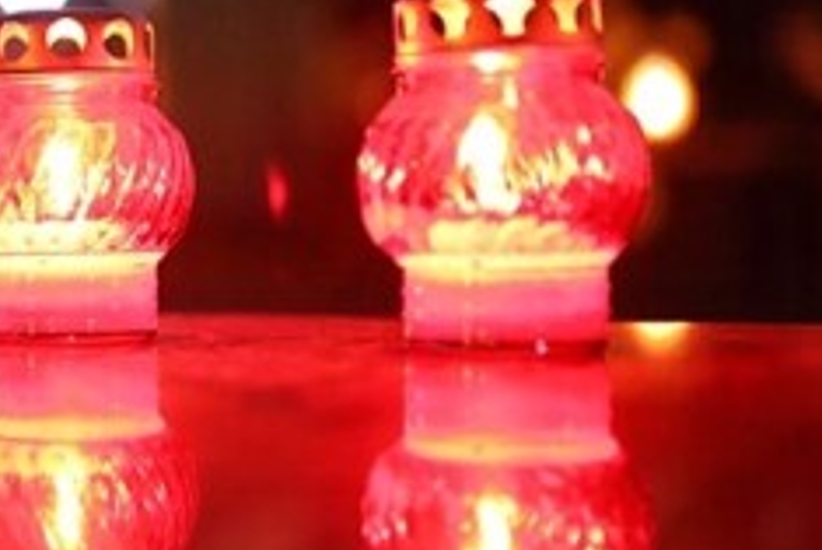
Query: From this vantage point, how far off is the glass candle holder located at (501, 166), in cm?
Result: around 105.9 centimeters
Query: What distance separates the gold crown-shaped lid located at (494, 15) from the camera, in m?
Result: around 1.047 meters
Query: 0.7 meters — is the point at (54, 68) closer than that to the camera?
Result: no
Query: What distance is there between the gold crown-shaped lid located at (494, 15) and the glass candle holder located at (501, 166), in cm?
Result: around 4.8 centimeters
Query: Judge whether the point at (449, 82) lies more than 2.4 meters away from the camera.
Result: no
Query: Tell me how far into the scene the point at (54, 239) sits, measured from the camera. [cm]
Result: around 114.1 centimeters
